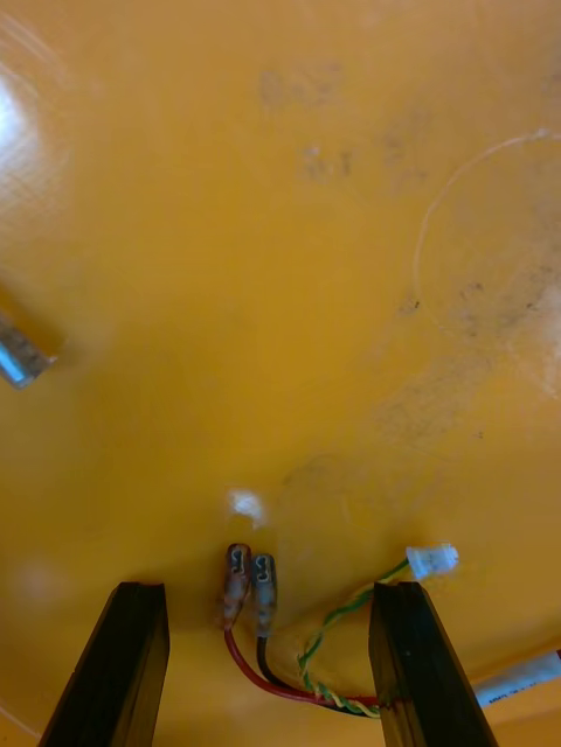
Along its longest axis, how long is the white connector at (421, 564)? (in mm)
11 millimetres
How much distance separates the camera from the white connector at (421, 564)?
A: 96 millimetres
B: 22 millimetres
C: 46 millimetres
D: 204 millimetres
A
